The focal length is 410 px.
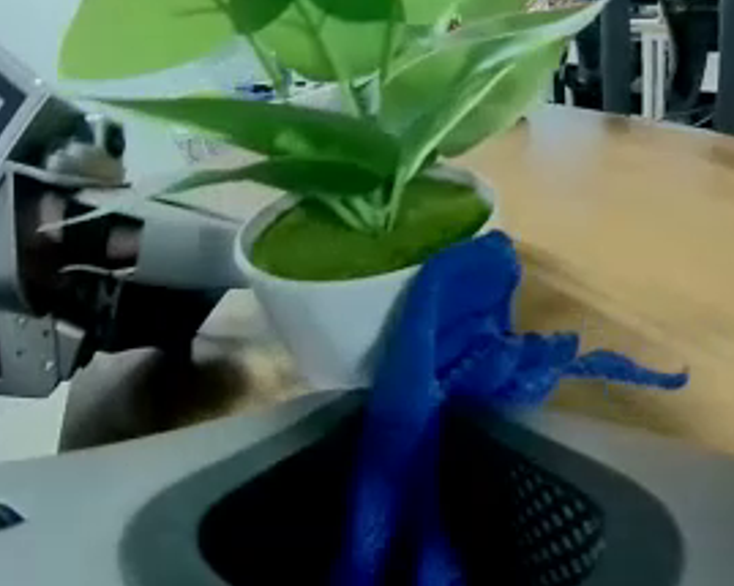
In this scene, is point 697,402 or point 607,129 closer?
point 697,402

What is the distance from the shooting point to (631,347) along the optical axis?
0.165 metres

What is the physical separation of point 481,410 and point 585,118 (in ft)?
1.571

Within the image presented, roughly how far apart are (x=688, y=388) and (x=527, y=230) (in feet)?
0.494

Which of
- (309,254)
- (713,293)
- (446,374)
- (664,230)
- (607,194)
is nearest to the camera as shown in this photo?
(446,374)

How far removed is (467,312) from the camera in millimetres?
114

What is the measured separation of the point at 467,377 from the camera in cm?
10.9

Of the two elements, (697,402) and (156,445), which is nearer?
(156,445)

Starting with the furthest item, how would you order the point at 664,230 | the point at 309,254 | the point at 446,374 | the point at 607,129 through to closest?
the point at 607,129 → the point at 664,230 → the point at 309,254 → the point at 446,374

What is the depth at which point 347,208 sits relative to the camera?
0.131 meters

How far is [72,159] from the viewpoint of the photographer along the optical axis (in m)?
0.151

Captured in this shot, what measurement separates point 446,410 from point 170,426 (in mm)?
150

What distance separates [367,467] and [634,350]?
0.134 metres

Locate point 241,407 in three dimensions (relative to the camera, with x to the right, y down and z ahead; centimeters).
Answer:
(-5.9, 5.4, 19.6)

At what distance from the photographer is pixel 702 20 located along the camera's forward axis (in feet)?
3.033

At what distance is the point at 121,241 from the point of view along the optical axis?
0.519 feet

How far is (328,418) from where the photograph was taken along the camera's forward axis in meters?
0.098

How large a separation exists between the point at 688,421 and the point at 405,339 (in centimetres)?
11.9

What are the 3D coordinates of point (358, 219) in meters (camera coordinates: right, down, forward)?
(-0.003, -0.024, 0.132)

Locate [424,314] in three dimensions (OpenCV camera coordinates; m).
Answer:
(0.015, 0.006, 0.110)

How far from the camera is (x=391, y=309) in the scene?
111mm

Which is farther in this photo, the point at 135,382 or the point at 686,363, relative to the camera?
the point at 135,382

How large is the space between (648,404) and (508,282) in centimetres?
8.7
